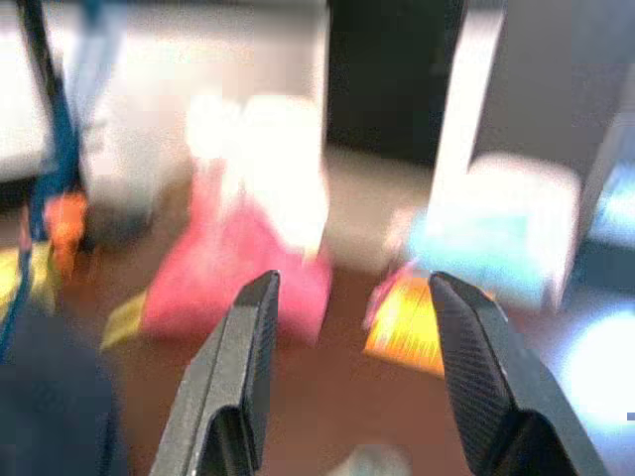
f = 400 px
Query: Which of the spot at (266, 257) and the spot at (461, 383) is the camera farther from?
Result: The spot at (266, 257).
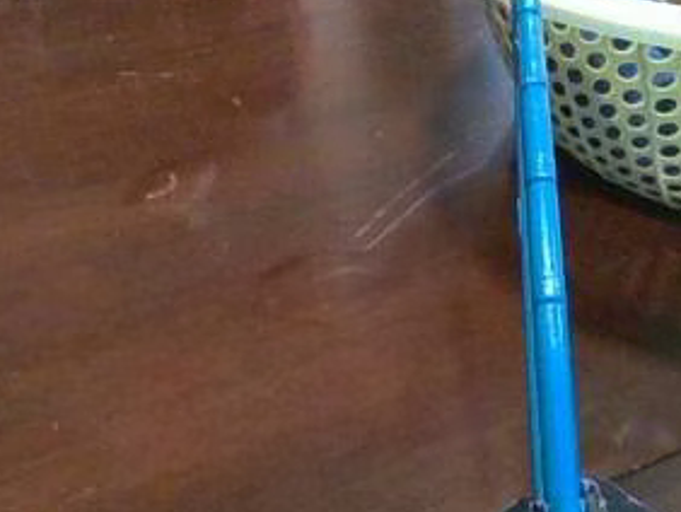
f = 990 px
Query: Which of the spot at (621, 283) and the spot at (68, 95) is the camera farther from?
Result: The spot at (68, 95).
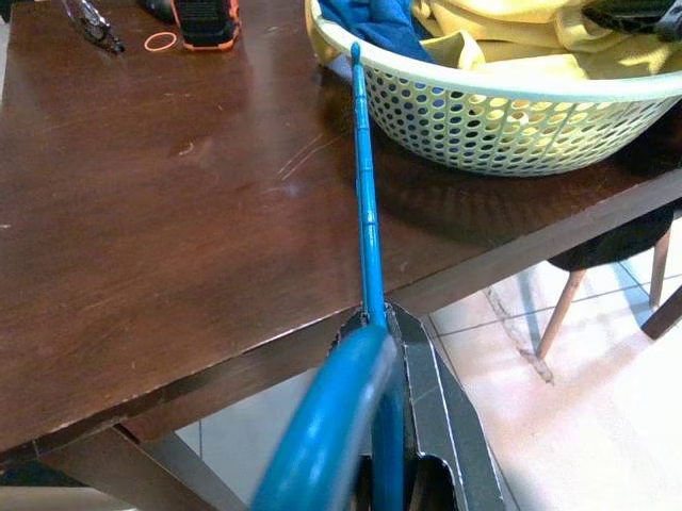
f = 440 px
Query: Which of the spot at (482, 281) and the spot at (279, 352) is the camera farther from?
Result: The spot at (482, 281).
